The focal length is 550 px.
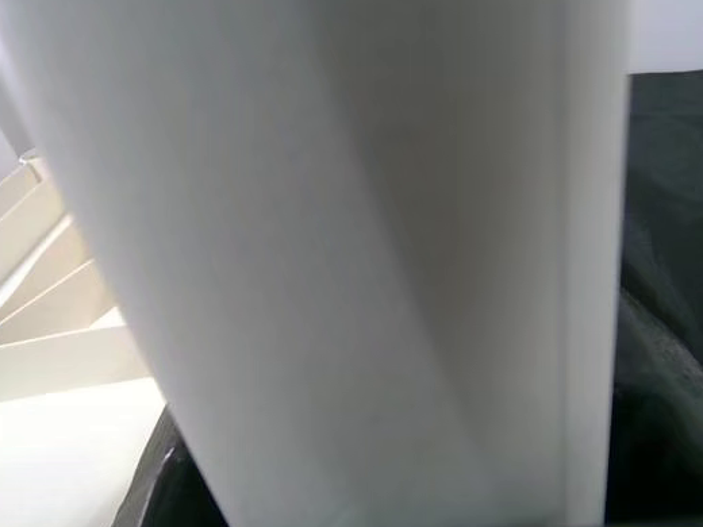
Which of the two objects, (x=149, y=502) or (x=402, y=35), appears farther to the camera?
(x=149, y=502)

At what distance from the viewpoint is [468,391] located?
57 mm

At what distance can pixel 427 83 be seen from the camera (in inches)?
1.71

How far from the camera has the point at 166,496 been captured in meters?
0.06

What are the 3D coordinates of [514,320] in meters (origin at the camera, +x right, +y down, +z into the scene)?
(0.016, 0.006, 0.054)

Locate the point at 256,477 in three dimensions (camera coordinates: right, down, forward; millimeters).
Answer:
(-11, 24, 62)

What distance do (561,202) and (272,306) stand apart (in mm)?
29

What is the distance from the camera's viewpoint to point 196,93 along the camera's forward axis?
42 mm

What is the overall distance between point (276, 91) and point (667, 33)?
1.475 feet

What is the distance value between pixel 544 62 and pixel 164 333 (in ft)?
0.14

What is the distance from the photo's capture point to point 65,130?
0.04 meters

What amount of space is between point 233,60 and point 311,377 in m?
0.03

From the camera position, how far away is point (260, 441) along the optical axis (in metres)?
0.06

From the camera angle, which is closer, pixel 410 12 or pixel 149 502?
pixel 410 12

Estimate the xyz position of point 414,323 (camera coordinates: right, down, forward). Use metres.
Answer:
(0.006, 0.006, 0.053)

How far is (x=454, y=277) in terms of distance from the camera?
2.02 inches

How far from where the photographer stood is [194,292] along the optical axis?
5.1 centimetres

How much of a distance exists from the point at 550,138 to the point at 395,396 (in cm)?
2.9

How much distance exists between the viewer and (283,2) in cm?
4.0

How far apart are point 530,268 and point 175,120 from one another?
0.04 m
